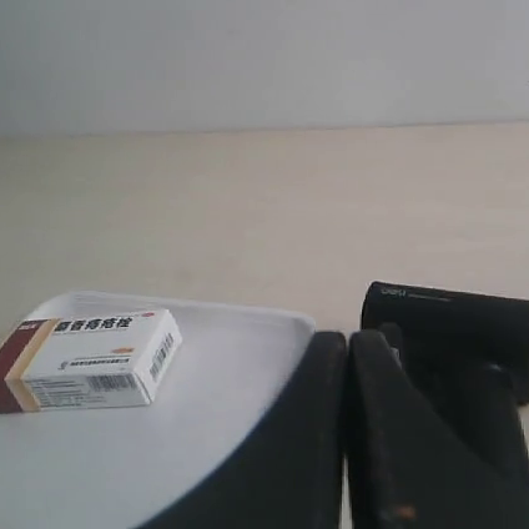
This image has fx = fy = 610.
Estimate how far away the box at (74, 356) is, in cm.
43.2
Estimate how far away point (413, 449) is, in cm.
7.7
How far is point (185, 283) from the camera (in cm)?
51.3
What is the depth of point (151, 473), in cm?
35.8
